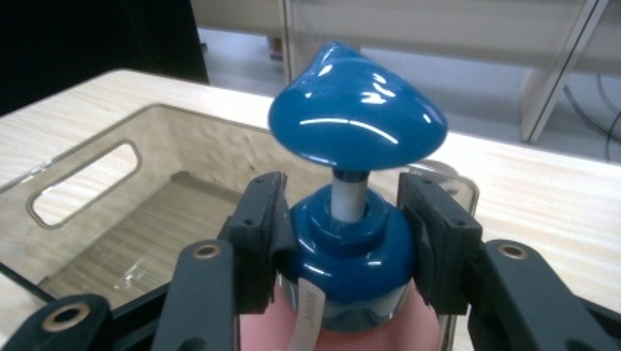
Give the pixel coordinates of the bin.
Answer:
(90, 192)

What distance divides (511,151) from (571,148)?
1.391 meters

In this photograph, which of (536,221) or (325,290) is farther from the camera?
(536,221)

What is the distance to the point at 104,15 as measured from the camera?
110.6 centimetres

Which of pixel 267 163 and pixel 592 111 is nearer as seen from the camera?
pixel 267 163

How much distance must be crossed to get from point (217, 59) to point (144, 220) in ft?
7.290

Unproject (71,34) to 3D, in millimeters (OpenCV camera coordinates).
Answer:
(-768, -459, 1016)

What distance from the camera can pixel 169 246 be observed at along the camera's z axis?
0.250 m

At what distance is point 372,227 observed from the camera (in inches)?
2.95

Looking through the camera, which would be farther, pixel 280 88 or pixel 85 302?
pixel 280 88

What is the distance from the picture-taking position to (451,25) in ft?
4.127

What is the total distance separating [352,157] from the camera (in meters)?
0.058

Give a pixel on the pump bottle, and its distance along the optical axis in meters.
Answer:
(344, 249), 0.074 meters

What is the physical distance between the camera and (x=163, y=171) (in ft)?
0.971

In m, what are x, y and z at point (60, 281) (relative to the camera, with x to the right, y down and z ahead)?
(-0.180, 0.076, 0.228)

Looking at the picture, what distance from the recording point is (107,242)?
0.834 ft

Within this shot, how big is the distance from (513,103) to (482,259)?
76.54 inches

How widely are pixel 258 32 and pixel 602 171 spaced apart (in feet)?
5.297

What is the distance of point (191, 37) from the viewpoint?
1282 mm
